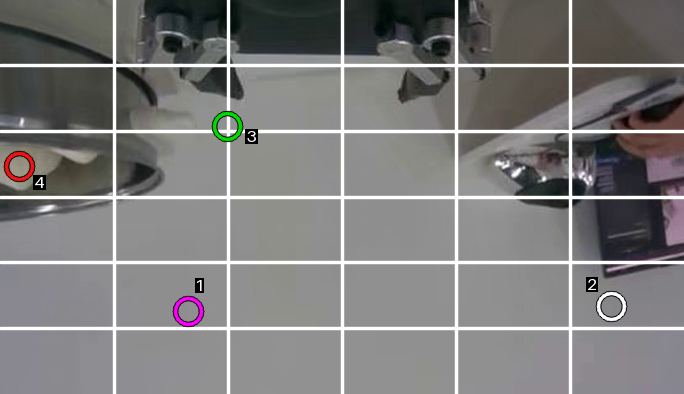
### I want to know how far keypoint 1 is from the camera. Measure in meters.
0.655 m

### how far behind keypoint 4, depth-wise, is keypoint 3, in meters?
0.320 m

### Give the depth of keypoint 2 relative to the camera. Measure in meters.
0.821 m

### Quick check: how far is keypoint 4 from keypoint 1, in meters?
0.354 m

